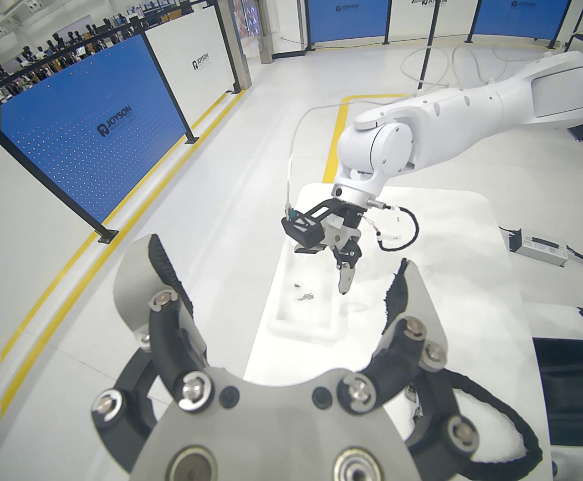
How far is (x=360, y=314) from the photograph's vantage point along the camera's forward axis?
51.3 cm

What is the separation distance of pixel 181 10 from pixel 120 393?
11.556ft

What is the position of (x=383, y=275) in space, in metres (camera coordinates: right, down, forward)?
(0.271, 0.082, 0.559)

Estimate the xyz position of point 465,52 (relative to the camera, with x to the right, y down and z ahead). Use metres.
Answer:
(2.956, -3.044, 3.082)

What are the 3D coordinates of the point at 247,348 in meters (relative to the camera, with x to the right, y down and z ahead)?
(-0.158, 0.528, 1.093)

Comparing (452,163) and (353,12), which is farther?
(353,12)

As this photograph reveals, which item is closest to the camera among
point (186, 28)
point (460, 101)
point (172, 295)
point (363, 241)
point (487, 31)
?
point (172, 295)

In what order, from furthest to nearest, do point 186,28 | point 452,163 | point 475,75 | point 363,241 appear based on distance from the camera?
1. point 475,75
2. point 186,28
3. point 452,163
4. point 363,241

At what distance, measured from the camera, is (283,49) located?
410.5cm

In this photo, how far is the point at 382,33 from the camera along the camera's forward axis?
146.05 inches

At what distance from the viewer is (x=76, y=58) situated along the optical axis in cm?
140.7

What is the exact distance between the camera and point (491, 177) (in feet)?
4.99

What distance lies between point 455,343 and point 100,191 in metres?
2.32

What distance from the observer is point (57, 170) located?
4.595 ft

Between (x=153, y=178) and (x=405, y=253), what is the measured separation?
250.2 cm

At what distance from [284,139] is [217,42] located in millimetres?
1898

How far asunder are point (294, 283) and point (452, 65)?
4095mm

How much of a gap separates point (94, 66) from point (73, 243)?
1.38m

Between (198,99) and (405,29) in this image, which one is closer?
(198,99)

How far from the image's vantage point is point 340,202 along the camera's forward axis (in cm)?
35.2

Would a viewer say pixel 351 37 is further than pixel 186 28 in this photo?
Yes

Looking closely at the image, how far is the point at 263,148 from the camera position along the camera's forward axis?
7.323 feet

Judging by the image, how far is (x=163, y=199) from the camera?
201.3 cm
